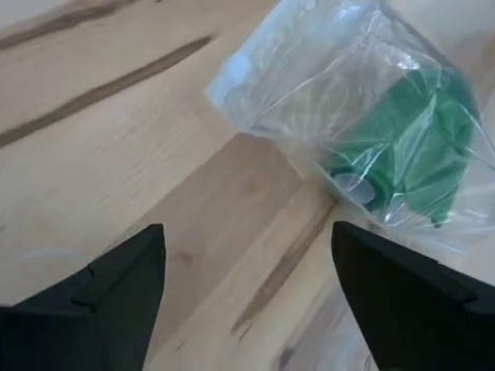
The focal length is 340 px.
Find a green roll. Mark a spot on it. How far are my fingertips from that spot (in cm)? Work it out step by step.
Where the fingertips would meet: pixel (248, 241), depth ≈ 10.9 cm
Green roll: pixel (400, 154), depth ≈ 16.2 cm
Forward = object depth − fingertip depth = 16.2 − 10.9 = 5.3 cm
Right of the fingertips ≈ 7.9 cm
Down from the fingertips ≈ -3.3 cm
Total distance = √(forward² + right² + down²) = √(5.3² + 7.9² + (-3.3)²) = 10.1 cm
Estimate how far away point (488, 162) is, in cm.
27.9
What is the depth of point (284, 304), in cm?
14.1
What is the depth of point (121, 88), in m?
0.12
